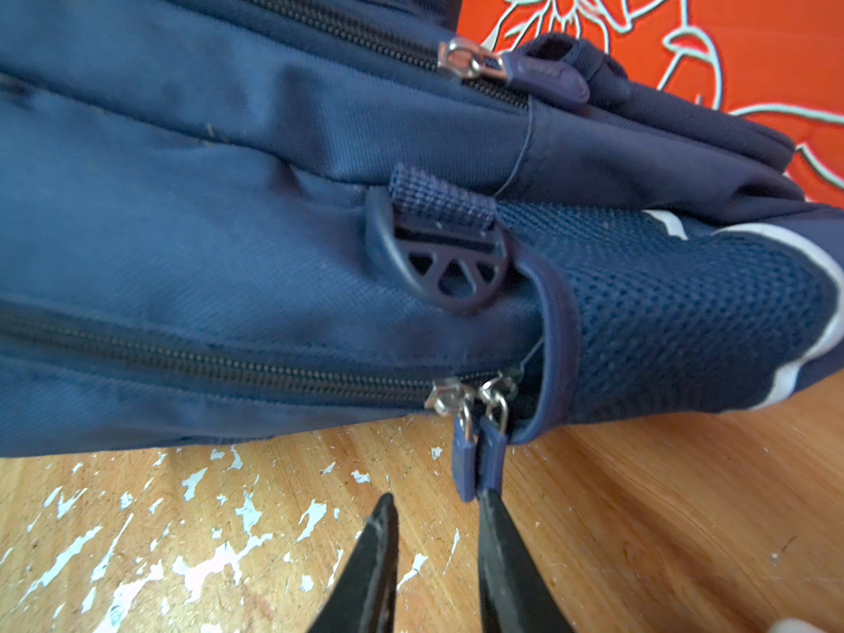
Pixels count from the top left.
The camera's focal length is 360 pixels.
(1) How much should the hand move in the plane normal to the approach direction to point right at the bag seen at (286,220) (centimetres)? Round it.
Solution: Left 3 centimeters / up 7 centimeters
(2) Quick check: fingertips to the bag seen at (286,220), along the approach axis, how far (centimetres)? Round it.
Solution: 2 centimeters
